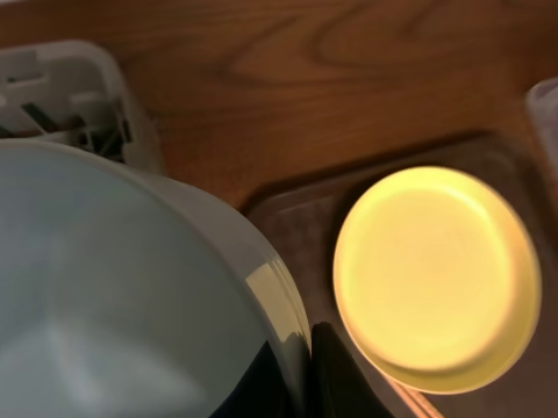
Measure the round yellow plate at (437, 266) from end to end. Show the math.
True size ~ 19.0 cm
Opposite edges: (437, 167), (437, 393)
Size in the image = 393 - 167 = 226 px
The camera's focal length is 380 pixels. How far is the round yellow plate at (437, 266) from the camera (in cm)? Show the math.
Distance from the camera = focal length * true size / size in the image = 380 * 19.0 / 226 = 31.9 cm
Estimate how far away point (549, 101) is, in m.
0.387
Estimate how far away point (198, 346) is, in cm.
13.1
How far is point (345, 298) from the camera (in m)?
0.307
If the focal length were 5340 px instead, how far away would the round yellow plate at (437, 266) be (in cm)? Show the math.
Distance from the camera = focal length * true size / size in the image = 5340 * 19.0 / 226 = 448.9 cm
